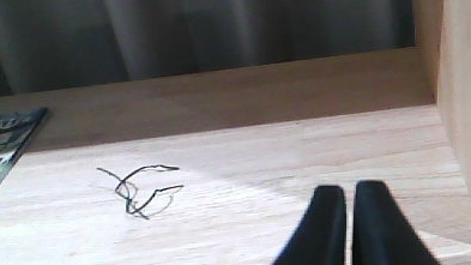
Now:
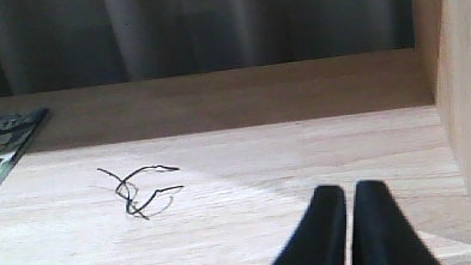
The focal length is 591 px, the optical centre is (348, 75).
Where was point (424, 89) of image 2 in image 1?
[425, 88]
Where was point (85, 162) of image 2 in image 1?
[85, 161]
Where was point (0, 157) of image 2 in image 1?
[0, 157]
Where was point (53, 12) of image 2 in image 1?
[52, 11]
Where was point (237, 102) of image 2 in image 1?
[237, 101]
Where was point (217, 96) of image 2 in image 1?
[217, 95]
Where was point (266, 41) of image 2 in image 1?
[266, 40]
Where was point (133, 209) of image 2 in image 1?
[133, 208]
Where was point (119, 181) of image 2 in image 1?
[118, 181]
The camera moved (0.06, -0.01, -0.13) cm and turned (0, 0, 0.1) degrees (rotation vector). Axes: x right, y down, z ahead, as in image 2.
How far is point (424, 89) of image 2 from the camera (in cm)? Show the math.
Same point in image 1: (425, 88)
Lens distortion: small
Corrected for the turn = (425, 88) rotated by (0, 0, -0.1) degrees = (425, 88)
Shift in x = 425 − 424 = 1 px, too small to triangulate
Depth ≈ 52.3 cm
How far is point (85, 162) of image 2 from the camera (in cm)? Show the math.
Same point in image 1: (85, 161)
Lens distortion: small
Corrected for the turn = (85, 161) rotated by (0, 0, -0.1) degrees = (85, 161)
Shift in y = 161 − 162 = -1 px, too small to triangulate
Depth ≈ 47.6 cm
